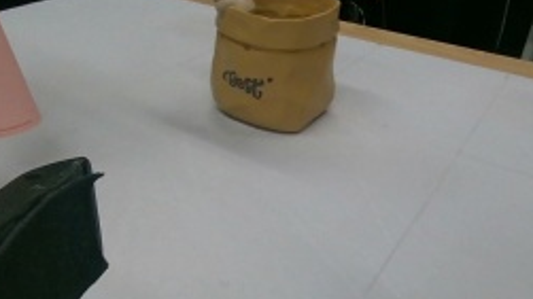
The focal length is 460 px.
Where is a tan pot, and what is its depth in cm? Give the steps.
Location: (274, 41)
Edges: (214, 53), (333, 61)
Size in the image = sqrt((333 - 214)^2 + (61 - 53)^2) = 119 px
True size: about 7.6 cm
Distance from the camera = focal length * true size / size in the image = 460 * 7.6 / 119 = 29.4 cm
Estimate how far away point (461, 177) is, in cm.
26.7
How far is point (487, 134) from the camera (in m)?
0.31
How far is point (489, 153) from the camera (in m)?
0.29
